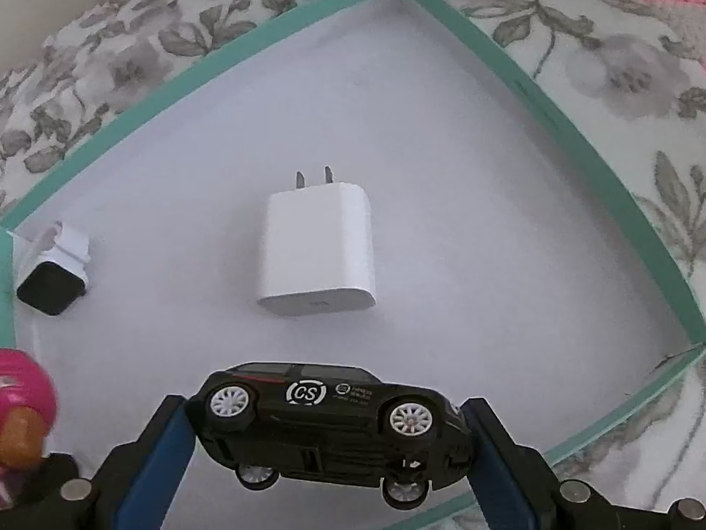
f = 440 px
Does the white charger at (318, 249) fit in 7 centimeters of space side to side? Yes.
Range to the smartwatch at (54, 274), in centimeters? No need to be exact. 20 centimeters.
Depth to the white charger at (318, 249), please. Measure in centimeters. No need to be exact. 15 centimeters.
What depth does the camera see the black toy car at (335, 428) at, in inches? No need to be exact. 4 inches.
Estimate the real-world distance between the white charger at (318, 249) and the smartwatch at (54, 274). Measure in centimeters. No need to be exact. 15 centimeters.
